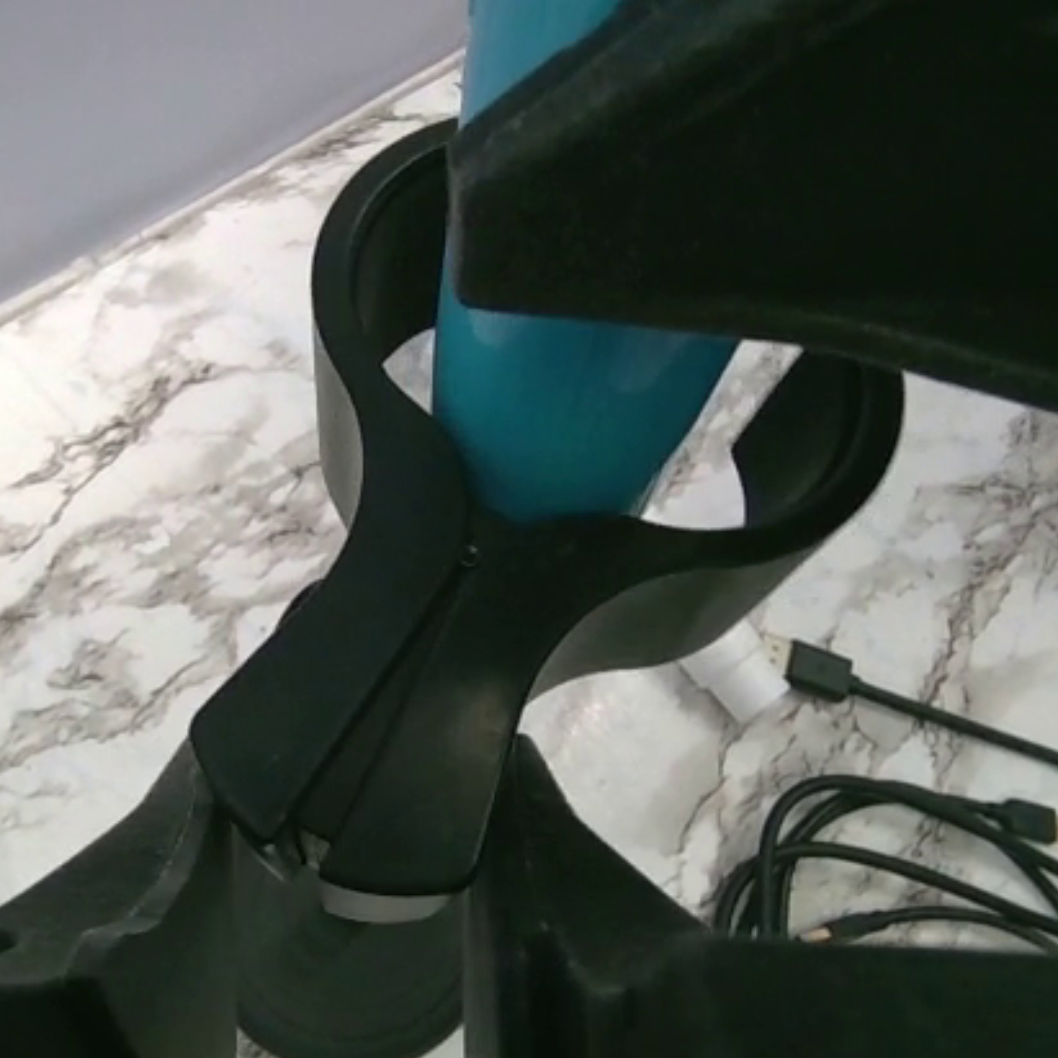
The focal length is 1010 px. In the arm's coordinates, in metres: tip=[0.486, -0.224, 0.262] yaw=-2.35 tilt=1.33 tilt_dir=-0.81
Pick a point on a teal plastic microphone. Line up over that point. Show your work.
Teal plastic microphone: pixel (562, 413)
Spot straight below the gripper: (375, 757)
Offset right in the image ≈ 0.014 m
Offset up in the image ≈ 0.018 m
Image right, in the arm's axes = (cos(yaw), sin(yaw)) = (cos(-2.35), sin(-2.35)) = (-0.703, -0.711)
Image up, in the arm's axes = (-sin(yaw), cos(yaw)) = (0.711, -0.703)
Move = offset right * image right + offset up * image up = 0.014 * (-0.703, -0.711) + 0.018 * (0.711, -0.703) = (0.003, -0.023) m
Target = tip + move = (0.486, -0.224) + (0.003, -0.023) = (0.489, -0.247) m
Length of the move = sqrt(0.003^2 + (-0.023)^2) = 0.023 m
Lined up before the move (within 0.02 m)? 0.023 >= 0.02, so no
